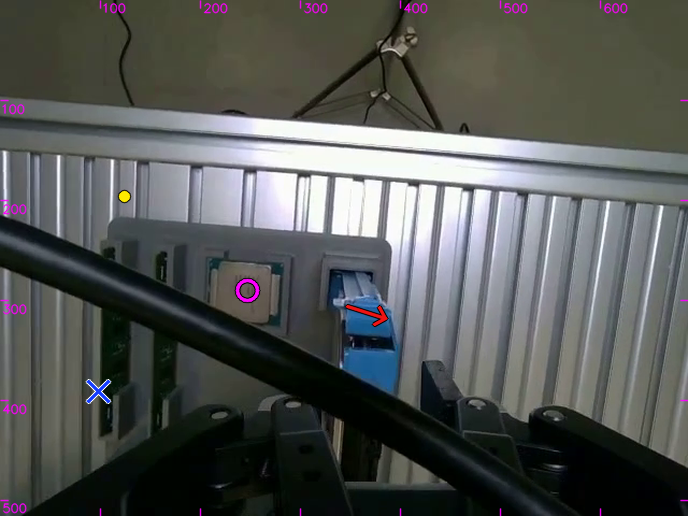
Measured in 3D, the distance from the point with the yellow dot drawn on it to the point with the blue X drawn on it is 15.4 centimeters.
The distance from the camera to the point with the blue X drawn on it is 32.7 centimeters.
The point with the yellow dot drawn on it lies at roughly 30.9 centimeters from the camera.
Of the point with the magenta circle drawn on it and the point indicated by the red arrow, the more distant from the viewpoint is the point with the magenta circle drawn on it.
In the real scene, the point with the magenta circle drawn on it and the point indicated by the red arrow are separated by 16.5 centimeters, point to point.
